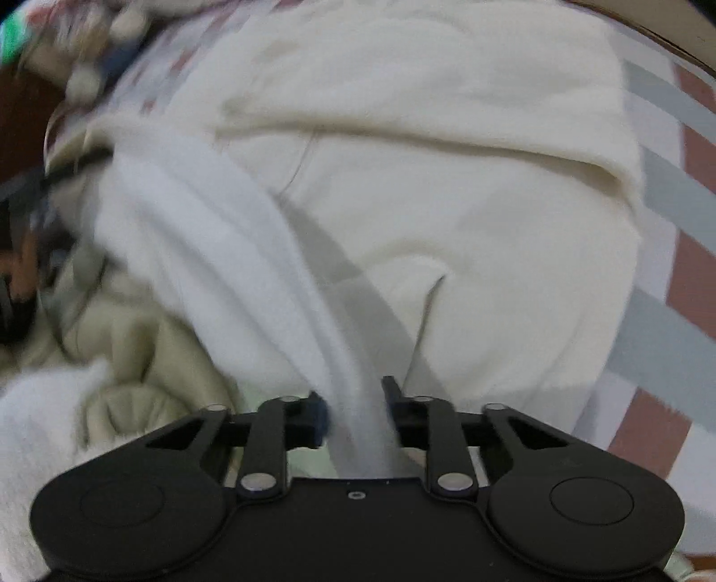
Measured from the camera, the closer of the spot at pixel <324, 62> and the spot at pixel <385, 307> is the spot at pixel <385, 307>.
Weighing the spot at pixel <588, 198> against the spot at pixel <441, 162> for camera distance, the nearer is the spot at pixel <588, 198>.
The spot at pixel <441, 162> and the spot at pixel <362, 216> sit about 3 inches from each other.
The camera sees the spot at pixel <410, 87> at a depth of 8 inches.
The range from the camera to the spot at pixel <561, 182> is 7 inches.
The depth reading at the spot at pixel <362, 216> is 10 inches.
